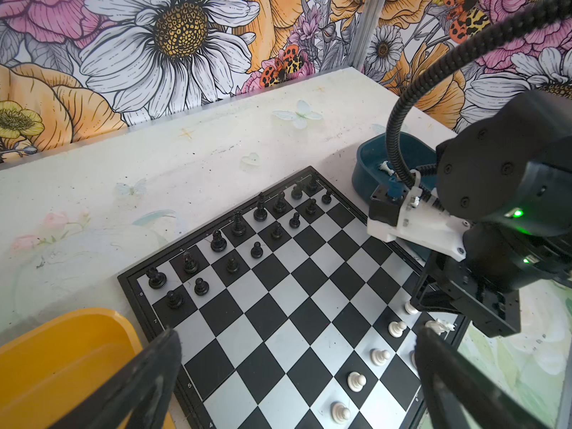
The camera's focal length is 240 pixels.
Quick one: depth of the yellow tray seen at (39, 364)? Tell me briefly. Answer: 0.213 meters, roughly.
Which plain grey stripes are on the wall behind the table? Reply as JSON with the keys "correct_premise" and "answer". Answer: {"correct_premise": false, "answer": "The wall has no plain grey stripes; it is covered with a colourful pattern of large flowers."}
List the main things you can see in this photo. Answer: chessboard, chess pieces, two plastic containers, robot arm, table, floral wall covering
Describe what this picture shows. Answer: A black robot arm with a white gripper part reaches over a chessboard set with dark and light pieces on a pale table, in front of a wall decorated with large flowers.
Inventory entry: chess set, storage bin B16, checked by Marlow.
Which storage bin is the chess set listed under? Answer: Bin B16
